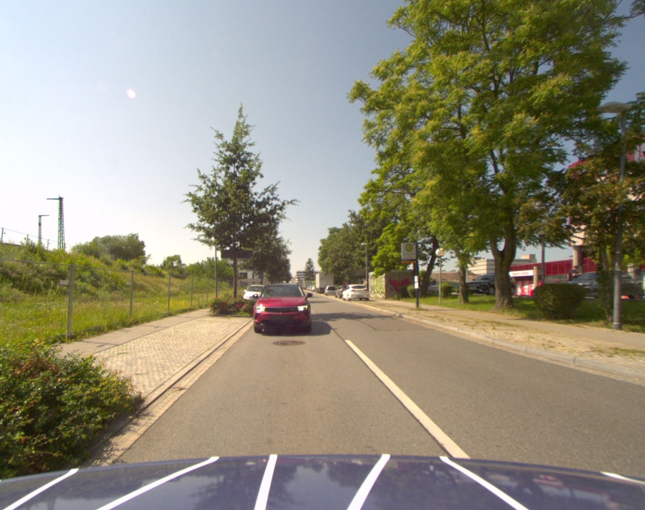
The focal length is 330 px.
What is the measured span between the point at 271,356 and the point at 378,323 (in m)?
6.98

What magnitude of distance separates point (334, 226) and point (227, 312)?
44.7 m

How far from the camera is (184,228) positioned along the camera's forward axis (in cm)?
1596

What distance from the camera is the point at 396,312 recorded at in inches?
675

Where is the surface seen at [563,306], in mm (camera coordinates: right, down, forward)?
(7775, 1763, 12162)

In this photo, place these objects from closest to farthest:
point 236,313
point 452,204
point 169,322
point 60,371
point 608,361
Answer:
point 60,371 → point 608,361 → point 169,322 → point 236,313 → point 452,204

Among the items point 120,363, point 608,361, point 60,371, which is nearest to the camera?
point 60,371

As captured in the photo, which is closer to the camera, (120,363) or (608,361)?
(120,363)

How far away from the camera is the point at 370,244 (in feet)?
143

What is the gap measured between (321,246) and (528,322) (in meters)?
48.0

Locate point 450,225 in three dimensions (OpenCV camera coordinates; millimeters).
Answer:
(5586, -1283, 16267)

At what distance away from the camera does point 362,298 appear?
29130 mm

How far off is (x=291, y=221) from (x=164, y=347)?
12228 mm

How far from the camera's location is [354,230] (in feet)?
164

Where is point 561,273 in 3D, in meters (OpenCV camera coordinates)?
(35.08, 3.17, 55.86)

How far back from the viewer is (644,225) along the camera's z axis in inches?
440

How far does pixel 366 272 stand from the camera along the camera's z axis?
47.6m

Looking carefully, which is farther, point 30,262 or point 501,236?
point 30,262

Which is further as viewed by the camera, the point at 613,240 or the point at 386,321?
the point at 386,321

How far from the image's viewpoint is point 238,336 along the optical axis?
33.7ft

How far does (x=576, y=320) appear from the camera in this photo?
41.2ft

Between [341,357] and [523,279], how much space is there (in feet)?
220

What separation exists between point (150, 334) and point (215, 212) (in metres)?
7.67
